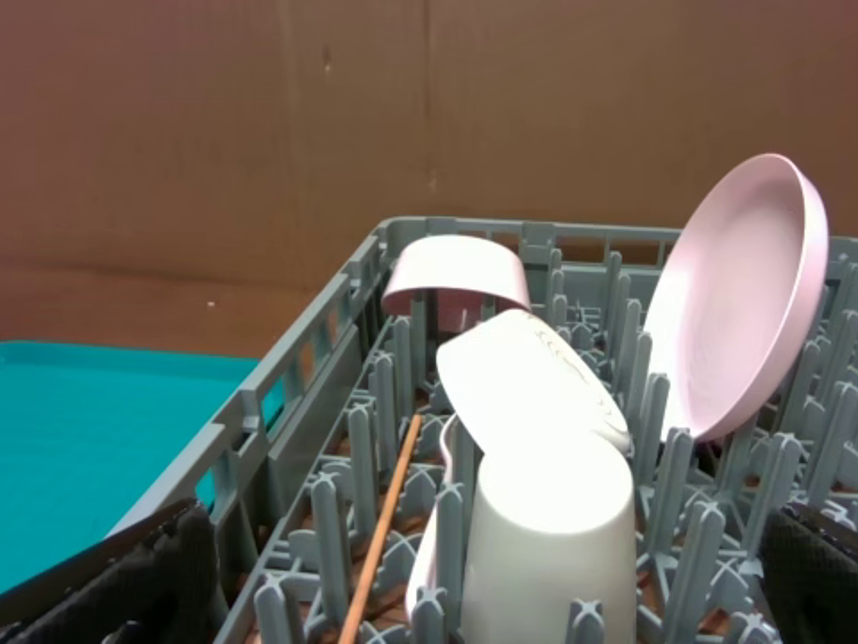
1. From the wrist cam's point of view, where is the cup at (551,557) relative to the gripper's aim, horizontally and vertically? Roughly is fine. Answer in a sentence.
That's 0.02 meters right and 0.08 meters down.
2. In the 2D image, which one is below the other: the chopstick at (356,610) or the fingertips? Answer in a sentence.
In the 2D image, the chopstick at (356,610) is below the fingertips.
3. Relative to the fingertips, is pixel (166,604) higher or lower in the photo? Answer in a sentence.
Pixel (166,604) is lower in the photo.
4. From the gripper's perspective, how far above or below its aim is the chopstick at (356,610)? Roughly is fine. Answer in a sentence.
Moving 0.16 meters down aligns it.
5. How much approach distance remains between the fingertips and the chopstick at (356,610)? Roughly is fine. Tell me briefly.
Approx. 0.11 meters.
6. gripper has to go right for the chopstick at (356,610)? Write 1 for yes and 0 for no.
0
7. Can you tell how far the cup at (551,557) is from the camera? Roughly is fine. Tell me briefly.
Maybe 0.19 meters.
